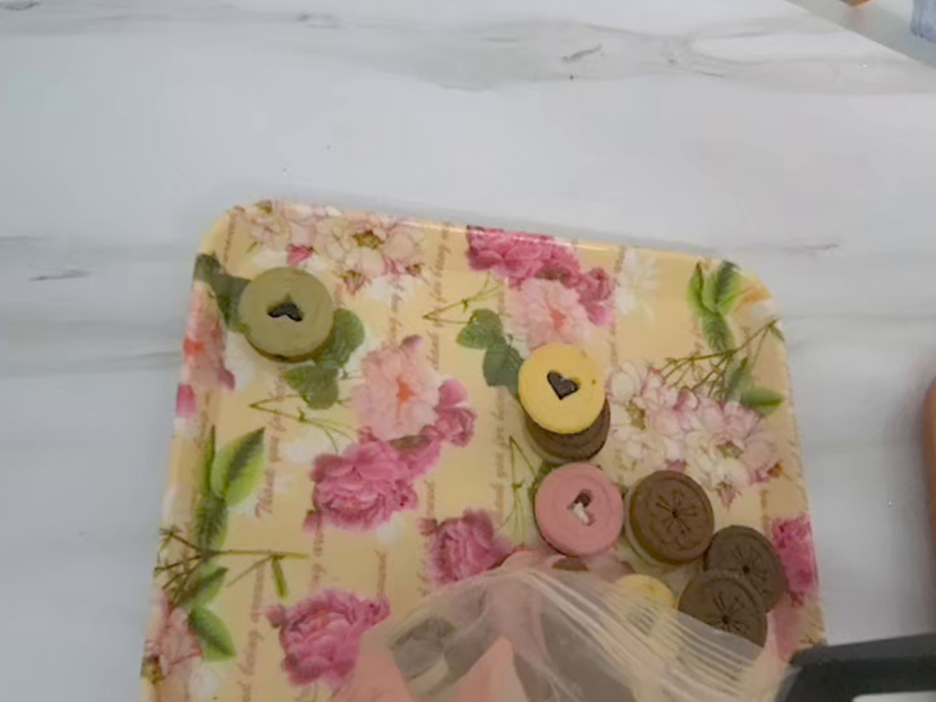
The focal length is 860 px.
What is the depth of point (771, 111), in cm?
38.5
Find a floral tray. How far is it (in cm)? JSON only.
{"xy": [354, 467], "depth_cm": 27.9}
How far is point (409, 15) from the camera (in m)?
0.354
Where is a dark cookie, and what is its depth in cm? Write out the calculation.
Position in the image: (670, 515)
Endpoints: (637, 484), (703, 550)
Apparent size = sqrt((703 - 637)**2 + (550 - 484)**2) = 93 px
Physical size ~ 3.0 cm
Distance = focal length * physical size / apparent size = 860 * 3.0 / 93 = 27.7 cm
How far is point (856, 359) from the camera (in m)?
0.349
